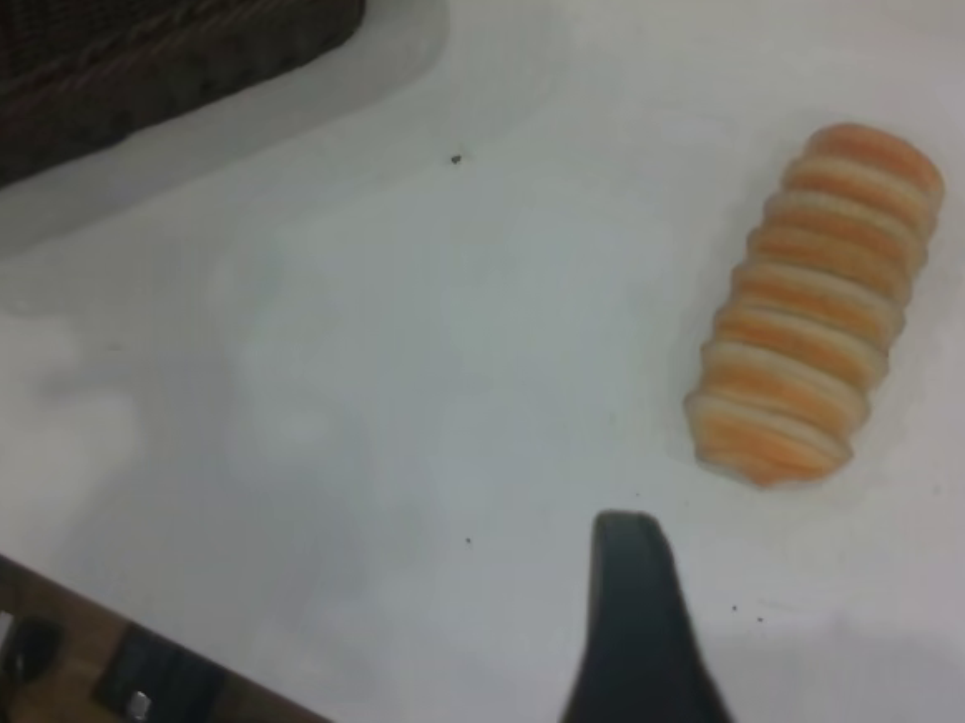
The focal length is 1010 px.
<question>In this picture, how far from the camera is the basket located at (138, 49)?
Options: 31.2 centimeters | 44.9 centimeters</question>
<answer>44.9 centimeters</answer>
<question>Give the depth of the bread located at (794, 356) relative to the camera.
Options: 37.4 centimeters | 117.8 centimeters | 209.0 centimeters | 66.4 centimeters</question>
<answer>37.4 centimeters</answer>
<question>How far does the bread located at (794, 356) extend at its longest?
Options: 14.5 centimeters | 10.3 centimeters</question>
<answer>14.5 centimeters</answer>
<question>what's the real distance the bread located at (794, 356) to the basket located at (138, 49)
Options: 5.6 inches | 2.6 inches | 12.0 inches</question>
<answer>12.0 inches</answer>
